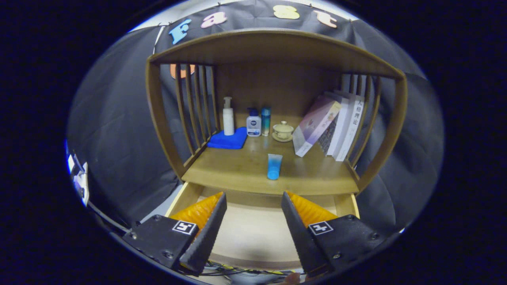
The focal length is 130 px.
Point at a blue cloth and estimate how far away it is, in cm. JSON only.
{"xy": [220, 141], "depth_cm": 45.8}
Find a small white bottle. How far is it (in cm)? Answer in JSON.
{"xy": [254, 119], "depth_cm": 49.3}
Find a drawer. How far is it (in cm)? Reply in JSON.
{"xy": [250, 226], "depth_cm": 29.1}
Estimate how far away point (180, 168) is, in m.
0.31
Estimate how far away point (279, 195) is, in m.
0.27
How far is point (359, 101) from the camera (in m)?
0.26
